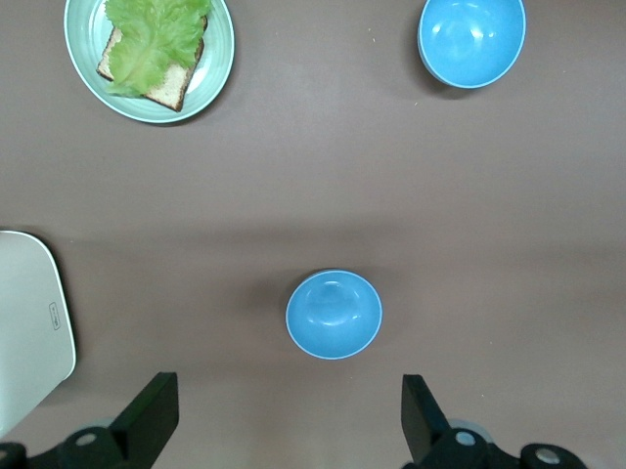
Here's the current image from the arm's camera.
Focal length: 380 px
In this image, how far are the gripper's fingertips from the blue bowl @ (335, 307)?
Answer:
41.0 cm.
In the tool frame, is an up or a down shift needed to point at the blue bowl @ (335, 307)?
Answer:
Down.
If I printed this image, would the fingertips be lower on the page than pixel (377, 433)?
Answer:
No.
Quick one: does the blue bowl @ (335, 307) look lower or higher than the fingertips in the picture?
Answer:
Higher.
